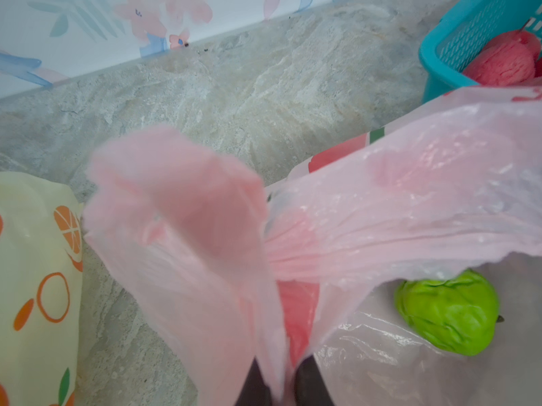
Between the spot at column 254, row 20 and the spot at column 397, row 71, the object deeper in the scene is the spot at column 254, row 20.
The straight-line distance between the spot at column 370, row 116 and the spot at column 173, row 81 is 0.30 m.
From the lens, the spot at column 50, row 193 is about 0.22 m away.
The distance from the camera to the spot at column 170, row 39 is 0.41 m.
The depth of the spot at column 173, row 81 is 0.37 m.
